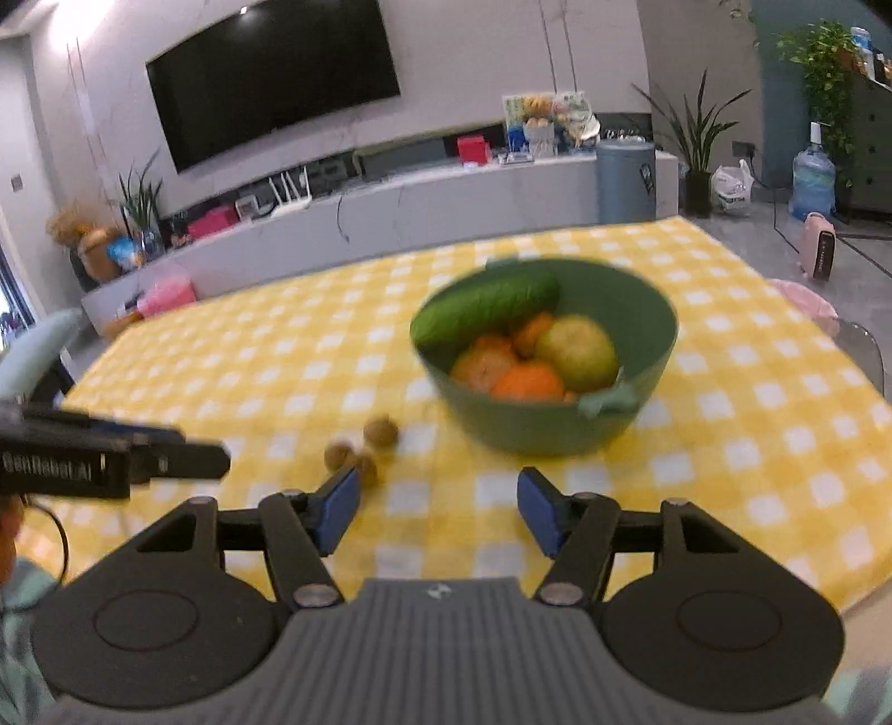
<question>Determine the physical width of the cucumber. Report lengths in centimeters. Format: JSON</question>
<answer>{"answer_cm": 3.9}</answer>
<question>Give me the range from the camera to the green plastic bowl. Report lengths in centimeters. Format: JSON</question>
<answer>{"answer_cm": 31.2}</answer>
